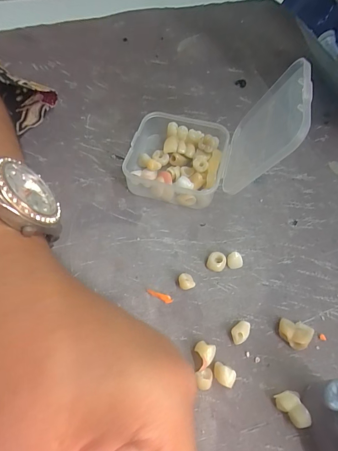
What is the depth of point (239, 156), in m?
0.13
